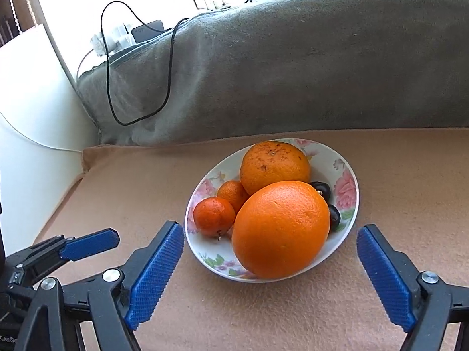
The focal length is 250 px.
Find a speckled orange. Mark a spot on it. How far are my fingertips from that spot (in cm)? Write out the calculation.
Where the fingertips would meet: at (270, 227), depth ≈ 12.9 cm
Speckled orange: at (274, 166), depth ≈ 23.0 cm
Forward = object depth − fingertip depth = 23.0 − 12.9 = 10.1 cm
Right of the fingertips ≈ 0.5 cm
Down from the fingertips ≈ -3.0 cm
Distance = √(forward² + right² + down²) = √(10.1² + 0.5² + (-3.0)²) = 10.5 cm
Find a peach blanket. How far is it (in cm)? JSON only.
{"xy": [446, 206], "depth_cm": 19.4}
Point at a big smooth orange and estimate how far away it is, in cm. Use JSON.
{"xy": [281, 228], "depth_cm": 15.2}
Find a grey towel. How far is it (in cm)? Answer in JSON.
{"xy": [326, 67], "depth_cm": 25.2}
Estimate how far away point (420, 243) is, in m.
0.18
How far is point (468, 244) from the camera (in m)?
0.16
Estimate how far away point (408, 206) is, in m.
0.21
